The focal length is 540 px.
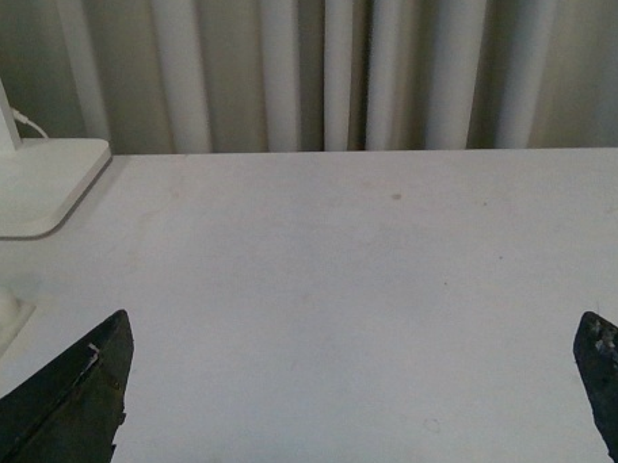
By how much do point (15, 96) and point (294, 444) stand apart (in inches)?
20.45

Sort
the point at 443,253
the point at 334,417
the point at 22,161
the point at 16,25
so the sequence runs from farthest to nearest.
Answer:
the point at 16,25, the point at 22,161, the point at 443,253, the point at 334,417

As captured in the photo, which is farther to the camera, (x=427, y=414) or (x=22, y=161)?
(x=22, y=161)

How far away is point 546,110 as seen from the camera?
573 mm

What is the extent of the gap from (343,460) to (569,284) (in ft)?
0.700

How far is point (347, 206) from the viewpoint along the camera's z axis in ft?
1.554

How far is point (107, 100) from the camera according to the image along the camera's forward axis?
22.87 inches

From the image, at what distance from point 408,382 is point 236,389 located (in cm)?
9.6

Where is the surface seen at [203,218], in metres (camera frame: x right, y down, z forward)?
(-0.089, -0.011, 0.458)

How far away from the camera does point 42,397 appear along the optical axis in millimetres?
77

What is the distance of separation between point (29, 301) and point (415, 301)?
26.4cm

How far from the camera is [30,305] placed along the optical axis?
14.18 inches

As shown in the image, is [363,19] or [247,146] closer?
[363,19]

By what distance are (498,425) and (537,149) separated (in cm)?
37.7

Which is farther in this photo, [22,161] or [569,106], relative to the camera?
[569,106]

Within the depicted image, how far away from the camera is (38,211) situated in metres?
0.435

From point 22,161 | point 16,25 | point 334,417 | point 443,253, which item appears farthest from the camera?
point 16,25

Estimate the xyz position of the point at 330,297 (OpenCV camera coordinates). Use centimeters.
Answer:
(1.4, 4.4, 37.0)

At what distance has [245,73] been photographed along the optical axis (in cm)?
57.9

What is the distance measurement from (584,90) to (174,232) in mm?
452

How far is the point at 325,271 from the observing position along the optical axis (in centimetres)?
39.6

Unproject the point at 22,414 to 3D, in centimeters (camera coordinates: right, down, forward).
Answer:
(-3.9, 2.5, 7.3)

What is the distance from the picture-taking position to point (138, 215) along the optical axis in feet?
1.519
